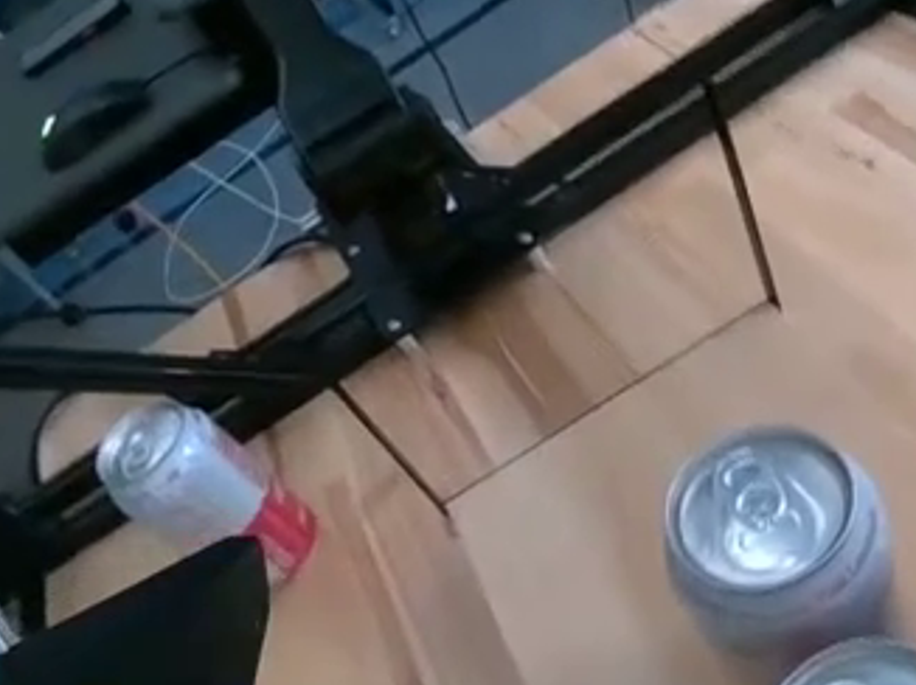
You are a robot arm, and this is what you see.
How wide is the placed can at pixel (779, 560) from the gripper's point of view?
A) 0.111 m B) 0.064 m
B) 0.064 m
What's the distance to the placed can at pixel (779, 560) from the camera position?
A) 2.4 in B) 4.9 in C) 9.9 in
C) 9.9 in
